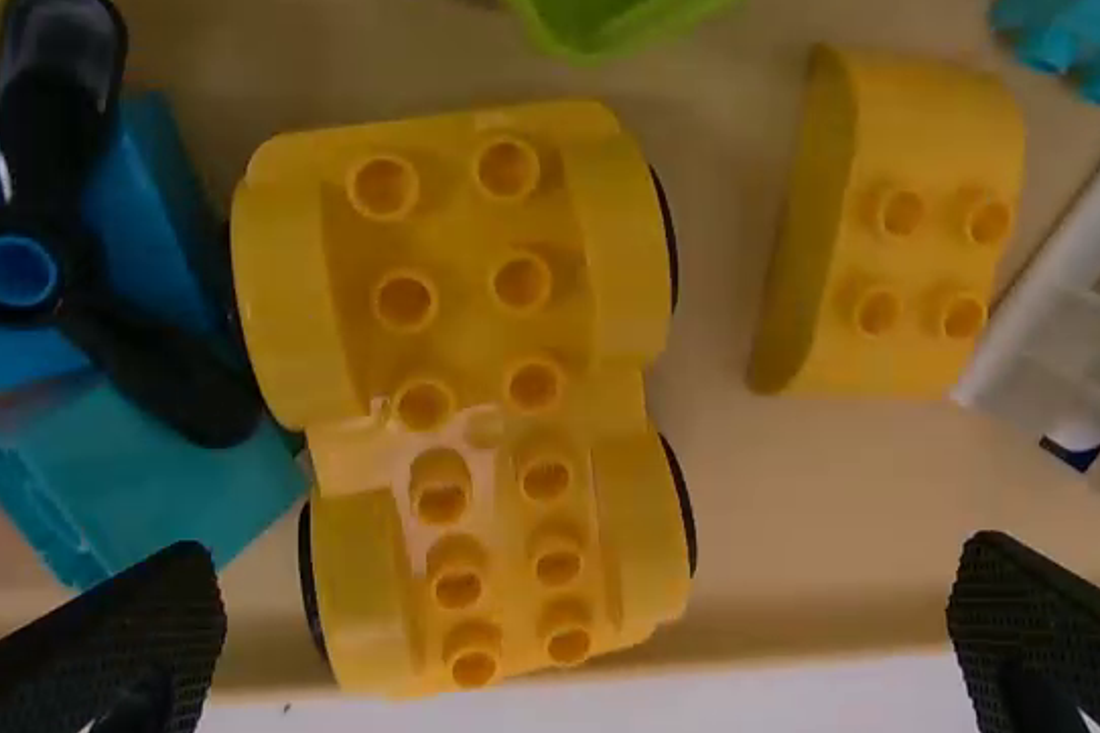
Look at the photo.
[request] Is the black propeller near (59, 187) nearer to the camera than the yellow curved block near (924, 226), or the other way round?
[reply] the black propeller
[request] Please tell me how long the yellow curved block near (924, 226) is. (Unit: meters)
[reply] around 0.059 m
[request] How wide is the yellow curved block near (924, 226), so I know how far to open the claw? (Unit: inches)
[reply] around 1.5 in
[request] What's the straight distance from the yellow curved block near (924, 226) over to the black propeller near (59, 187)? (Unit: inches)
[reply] around 4.9 in
